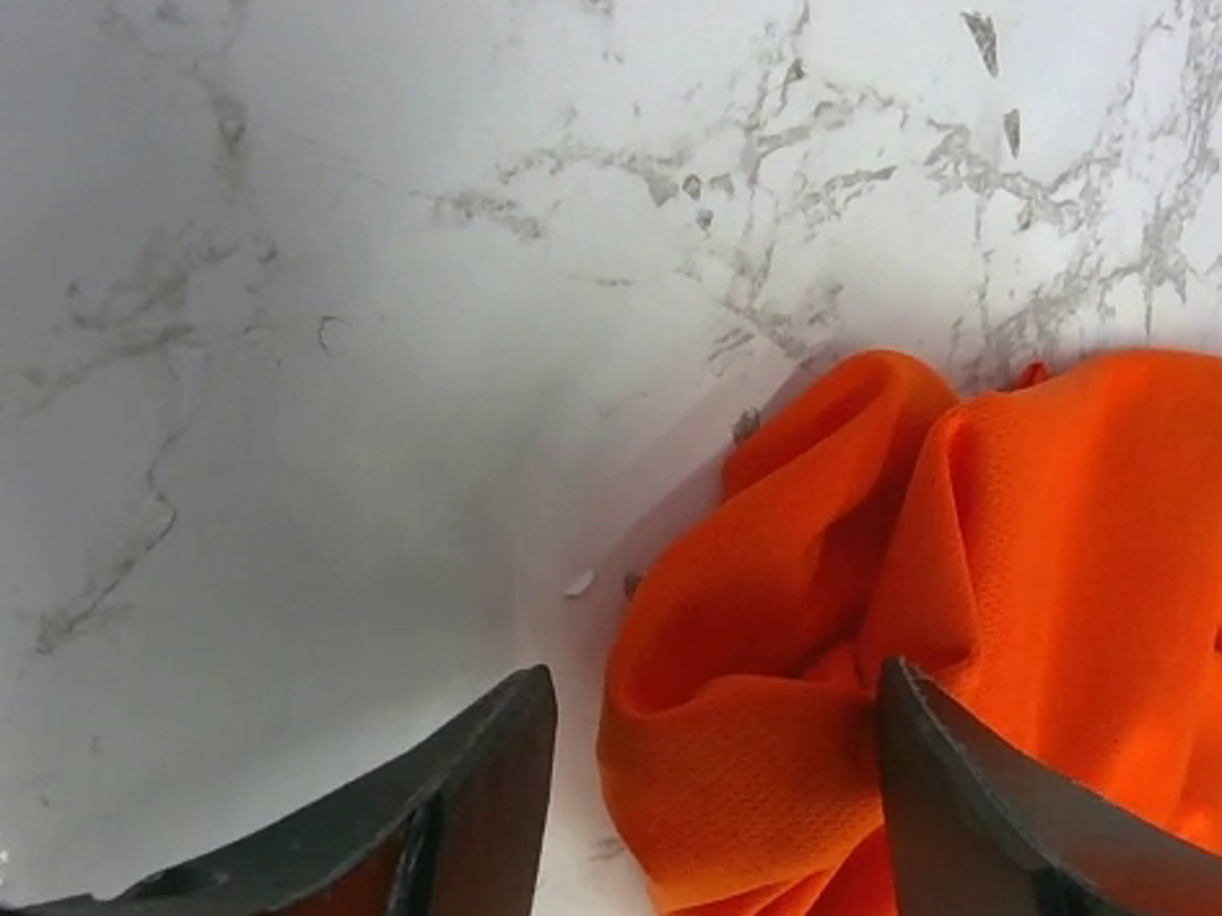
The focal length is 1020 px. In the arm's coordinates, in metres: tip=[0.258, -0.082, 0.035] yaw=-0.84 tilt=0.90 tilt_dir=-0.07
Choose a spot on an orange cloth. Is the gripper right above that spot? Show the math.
Orange cloth: at (1124, 551)
Spot straight below the gripper: (708, 693)
Offset right in the picture: about 0.104 m
Offset up in the picture: about 0.004 m
Picture right, in the arm's axes = (cos(yaw), sin(yaw)) = (cos(-0.84), sin(-0.84)) = (0.667, -0.745)
Picture up, in the arm's axes = (-sin(yaw), cos(yaw)) = (0.745, 0.667)
Move = offset right * picture right + offset up * picture up = 0.104 * (0.667, -0.745) + 0.004 * (0.745, 0.667) = (0.072, -0.075) m
New position = tip + move = (0.258, -0.082) + (0.072, -0.075) = (0.330, -0.157) m
Distance to move = sqrt(0.072^2 + (-0.075)^2) = 0.104 m
Lined up (within 0.02 m)? 0.104 >= 0.02, so no
